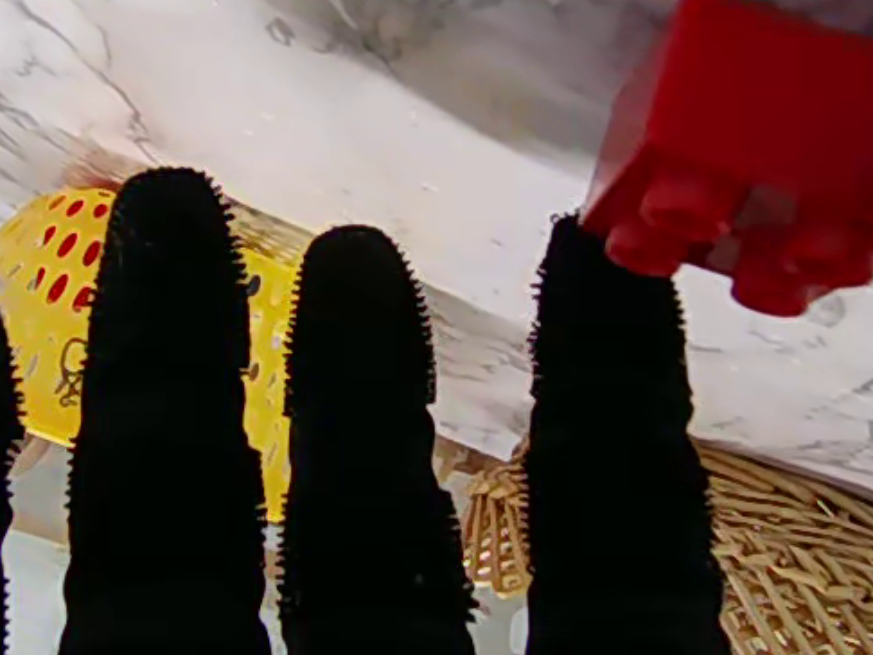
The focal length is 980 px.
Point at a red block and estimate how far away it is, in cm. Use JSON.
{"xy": [784, 137], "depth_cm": 10.1}
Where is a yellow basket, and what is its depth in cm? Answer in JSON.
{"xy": [33, 262], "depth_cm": 25.5}
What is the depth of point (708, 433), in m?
0.322
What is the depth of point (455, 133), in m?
0.166
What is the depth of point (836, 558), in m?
0.316
